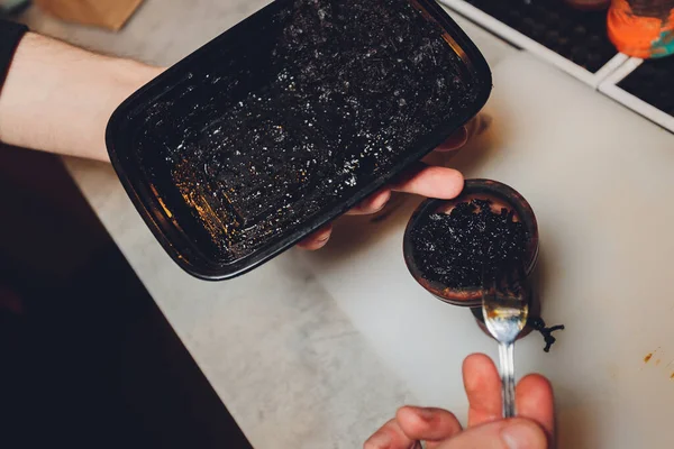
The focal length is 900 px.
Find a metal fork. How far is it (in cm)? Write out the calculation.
Position in the image: (506, 323)
Endpoints: (504, 269), (508, 417)
Apparent size = √((508 − 504)² + (417 − 269)²) = 148 px
True size ≈ 4.6 cm
Distance from the camera = focal length × true size ÷ apparent size = 900 × 4.6 ÷ 148 = 28.0 cm
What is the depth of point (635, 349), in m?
0.315
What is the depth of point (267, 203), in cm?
32.6
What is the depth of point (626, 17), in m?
0.348
